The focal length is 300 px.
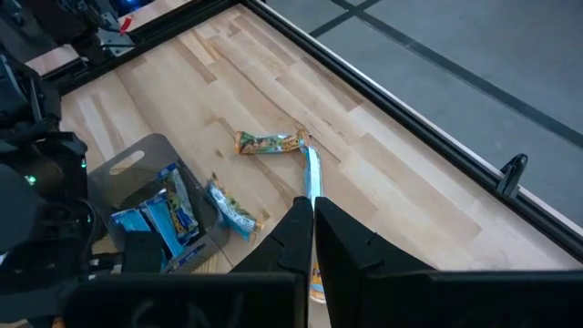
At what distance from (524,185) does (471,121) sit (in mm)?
390

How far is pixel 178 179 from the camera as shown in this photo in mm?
470

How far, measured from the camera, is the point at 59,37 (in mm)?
565

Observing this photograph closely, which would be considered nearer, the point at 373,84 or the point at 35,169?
the point at 35,169

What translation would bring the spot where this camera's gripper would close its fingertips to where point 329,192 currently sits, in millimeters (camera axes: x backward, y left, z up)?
(-353, -51, -29)

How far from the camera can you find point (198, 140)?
542 millimetres

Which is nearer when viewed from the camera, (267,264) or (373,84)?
(267,264)

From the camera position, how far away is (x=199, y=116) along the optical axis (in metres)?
0.572

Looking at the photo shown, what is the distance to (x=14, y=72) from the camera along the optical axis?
0.255m

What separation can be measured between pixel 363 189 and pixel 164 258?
304 millimetres

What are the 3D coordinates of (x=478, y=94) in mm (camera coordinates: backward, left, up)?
(-1594, -1025, 368)

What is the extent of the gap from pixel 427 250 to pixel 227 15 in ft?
2.246

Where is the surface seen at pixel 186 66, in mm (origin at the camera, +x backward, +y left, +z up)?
(-652, 227, 210)

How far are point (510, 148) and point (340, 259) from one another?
5.521 ft

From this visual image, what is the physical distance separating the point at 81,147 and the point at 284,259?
1.062 feet

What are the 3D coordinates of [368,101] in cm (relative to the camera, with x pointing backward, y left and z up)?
(-54.5, -14.5, 11.2)

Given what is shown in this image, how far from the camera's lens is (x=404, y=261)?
0.207 ft

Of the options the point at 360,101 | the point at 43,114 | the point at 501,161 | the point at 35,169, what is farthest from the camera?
the point at 501,161

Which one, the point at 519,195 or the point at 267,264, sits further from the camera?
the point at 519,195

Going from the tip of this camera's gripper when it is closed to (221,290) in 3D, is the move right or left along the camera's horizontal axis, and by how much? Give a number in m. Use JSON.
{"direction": "left", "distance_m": 0.018}

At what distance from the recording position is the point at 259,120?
0.551 m

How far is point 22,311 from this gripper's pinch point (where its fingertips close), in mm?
269

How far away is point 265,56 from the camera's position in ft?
2.097

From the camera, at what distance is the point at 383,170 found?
0.470 meters

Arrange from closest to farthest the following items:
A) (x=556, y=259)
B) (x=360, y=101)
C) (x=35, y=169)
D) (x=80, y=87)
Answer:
(x=35, y=169)
(x=556, y=259)
(x=360, y=101)
(x=80, y=87)

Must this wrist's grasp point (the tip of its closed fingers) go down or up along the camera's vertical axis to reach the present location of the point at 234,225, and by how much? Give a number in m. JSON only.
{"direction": "down", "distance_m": 0.073}

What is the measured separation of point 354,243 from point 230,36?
710mm
